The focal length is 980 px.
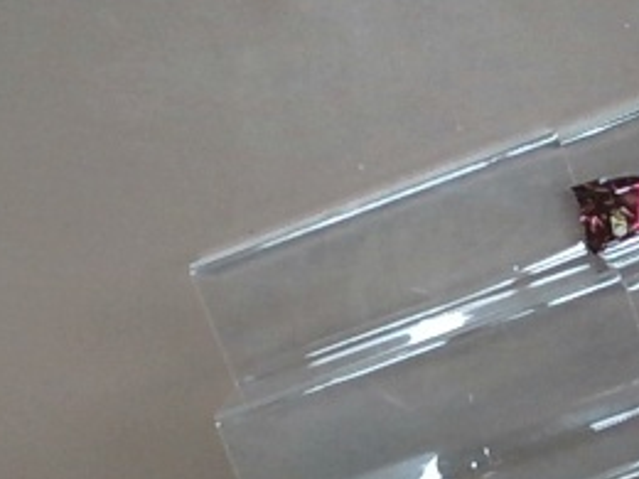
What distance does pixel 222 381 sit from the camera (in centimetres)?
59.8

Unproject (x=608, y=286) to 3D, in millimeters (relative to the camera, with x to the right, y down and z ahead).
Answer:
(146, 24, 481)

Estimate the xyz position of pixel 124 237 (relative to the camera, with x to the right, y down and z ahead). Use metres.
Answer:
(-0.115, -0.001, 0.598)

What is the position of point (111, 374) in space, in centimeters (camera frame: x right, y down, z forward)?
(-12.5, 8.2, 60.7)

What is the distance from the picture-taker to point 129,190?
1.955 feet

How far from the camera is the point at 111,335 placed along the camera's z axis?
0.605 metres

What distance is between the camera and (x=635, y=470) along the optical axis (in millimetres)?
447

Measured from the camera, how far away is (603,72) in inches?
21.93

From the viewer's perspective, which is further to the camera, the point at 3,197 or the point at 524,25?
the point at 3,197

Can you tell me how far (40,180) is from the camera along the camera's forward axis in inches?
23.70

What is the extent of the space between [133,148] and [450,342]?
0.717 feet

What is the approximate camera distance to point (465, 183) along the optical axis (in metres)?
0.567

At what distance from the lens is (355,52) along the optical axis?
22.61 inches

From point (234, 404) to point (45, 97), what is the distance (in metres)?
0.211

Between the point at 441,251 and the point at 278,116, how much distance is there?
0.407 feet

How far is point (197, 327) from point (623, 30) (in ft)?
1.007

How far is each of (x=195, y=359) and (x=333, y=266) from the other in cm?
10.2

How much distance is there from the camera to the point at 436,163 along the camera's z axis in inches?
22.49

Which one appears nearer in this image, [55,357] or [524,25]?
[524,25]

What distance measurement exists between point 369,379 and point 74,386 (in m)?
0.181
